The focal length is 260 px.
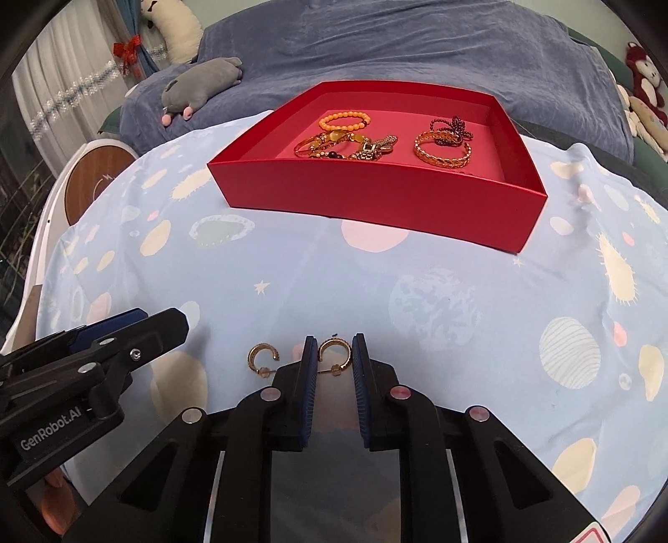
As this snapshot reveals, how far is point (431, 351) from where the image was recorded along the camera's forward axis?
119 mm

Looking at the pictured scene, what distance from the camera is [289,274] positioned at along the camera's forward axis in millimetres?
162

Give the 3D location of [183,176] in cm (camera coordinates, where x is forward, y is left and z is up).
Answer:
(29.4, 21.3, 14.6)

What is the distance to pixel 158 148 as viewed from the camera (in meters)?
0.45

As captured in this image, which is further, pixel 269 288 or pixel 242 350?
pixel 269 288

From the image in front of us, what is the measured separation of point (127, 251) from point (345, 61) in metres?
1.12

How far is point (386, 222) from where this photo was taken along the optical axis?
0.17 meters

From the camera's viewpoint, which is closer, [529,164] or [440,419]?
[440,419]

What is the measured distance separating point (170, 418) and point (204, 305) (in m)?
0.08

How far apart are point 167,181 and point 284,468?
383 mm

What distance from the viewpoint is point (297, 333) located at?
13.8 cm

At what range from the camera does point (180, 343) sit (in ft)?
0.36

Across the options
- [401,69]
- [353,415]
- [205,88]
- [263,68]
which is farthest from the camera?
[263,68]

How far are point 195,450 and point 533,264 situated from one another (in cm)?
19.8

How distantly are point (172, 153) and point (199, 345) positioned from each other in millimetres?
437

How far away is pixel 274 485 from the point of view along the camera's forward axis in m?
0.09

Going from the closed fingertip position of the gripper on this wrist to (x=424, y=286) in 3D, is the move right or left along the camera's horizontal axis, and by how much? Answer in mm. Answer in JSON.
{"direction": "right", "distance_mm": 49}

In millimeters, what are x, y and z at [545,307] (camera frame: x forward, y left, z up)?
(117, -126, -16)

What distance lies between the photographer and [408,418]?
0.07m

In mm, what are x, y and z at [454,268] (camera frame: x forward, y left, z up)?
(144, -72, 8)

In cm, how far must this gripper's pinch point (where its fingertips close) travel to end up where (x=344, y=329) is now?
1.3

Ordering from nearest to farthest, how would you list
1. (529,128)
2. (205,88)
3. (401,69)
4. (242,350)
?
(242,350) < (529,128) < (401,69) < (205,88)

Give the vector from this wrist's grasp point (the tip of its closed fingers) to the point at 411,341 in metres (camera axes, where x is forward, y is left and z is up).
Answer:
(-0.005, -0.037, 0.006)

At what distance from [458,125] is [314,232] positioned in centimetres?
21.9

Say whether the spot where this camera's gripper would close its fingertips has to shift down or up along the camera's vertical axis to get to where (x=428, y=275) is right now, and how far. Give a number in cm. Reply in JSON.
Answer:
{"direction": "up", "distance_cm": 4.0}

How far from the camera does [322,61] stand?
83.9 cm

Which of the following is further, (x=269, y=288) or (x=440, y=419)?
(x=269, y=288)
